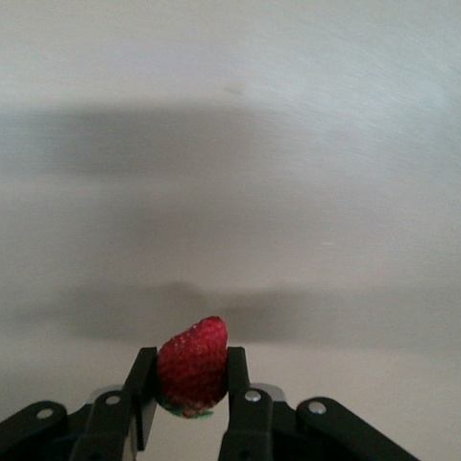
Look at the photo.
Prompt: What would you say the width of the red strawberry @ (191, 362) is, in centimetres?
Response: 2.6 centimetres

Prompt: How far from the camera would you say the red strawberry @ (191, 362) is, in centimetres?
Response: 14.0 centimetres

